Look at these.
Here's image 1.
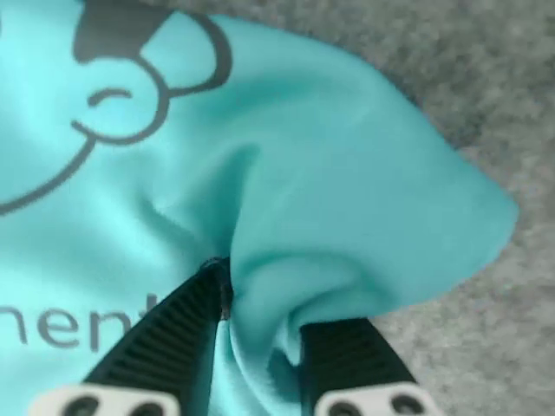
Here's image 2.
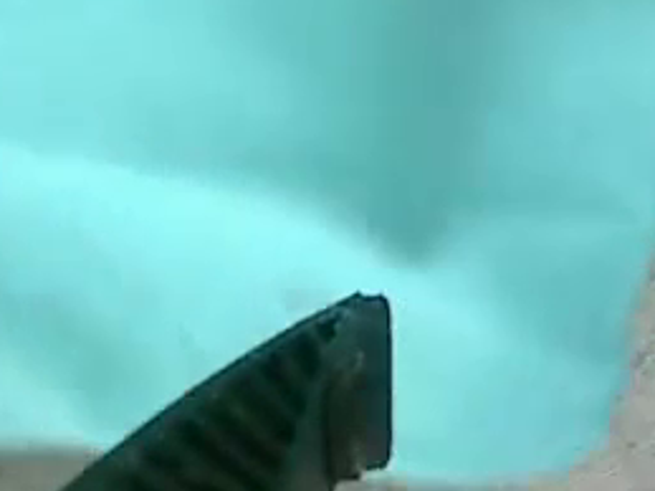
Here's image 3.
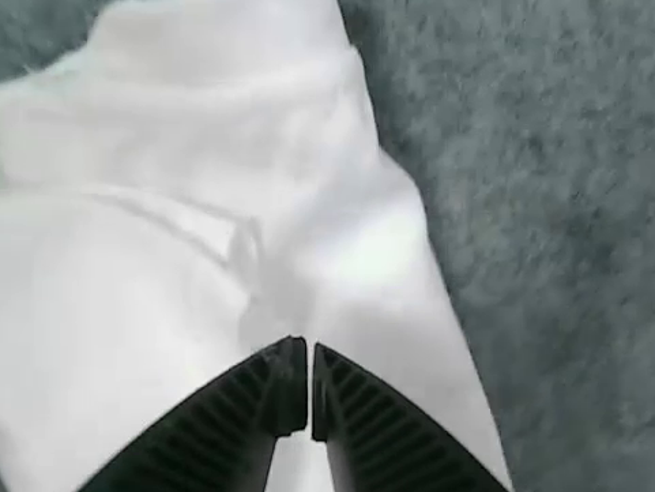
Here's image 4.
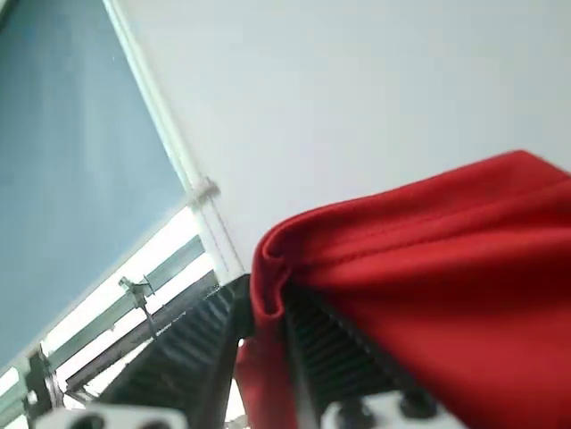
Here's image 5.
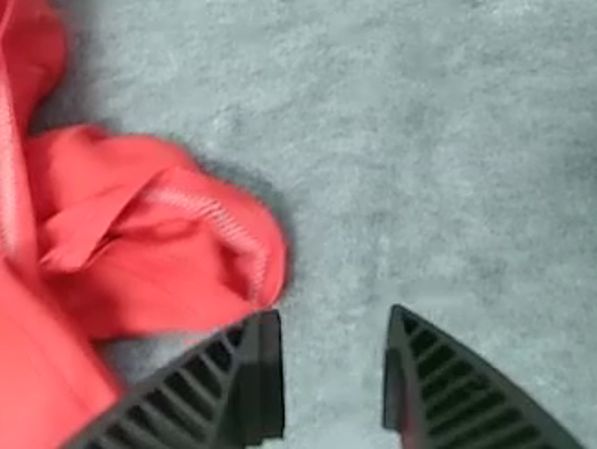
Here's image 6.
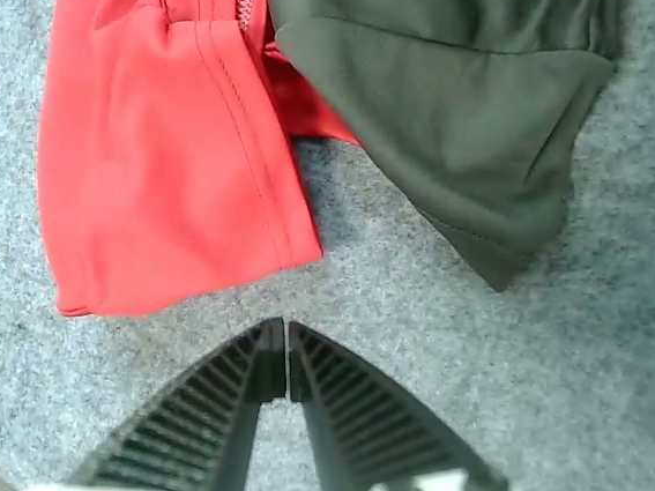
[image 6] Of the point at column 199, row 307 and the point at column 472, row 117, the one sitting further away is the point at column 199, row 307.
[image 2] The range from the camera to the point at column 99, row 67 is 15.6 cm.
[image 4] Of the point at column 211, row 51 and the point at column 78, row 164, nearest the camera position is the point at column 211, row 51.
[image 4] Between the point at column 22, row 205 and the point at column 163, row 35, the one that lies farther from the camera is the point at column 22, row 205.
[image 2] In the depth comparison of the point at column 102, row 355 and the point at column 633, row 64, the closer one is the point at column 633, row 64.
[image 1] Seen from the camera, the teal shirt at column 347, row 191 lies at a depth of 10.3 cm.
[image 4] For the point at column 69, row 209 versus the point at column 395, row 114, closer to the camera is the point at column 395, row 114.
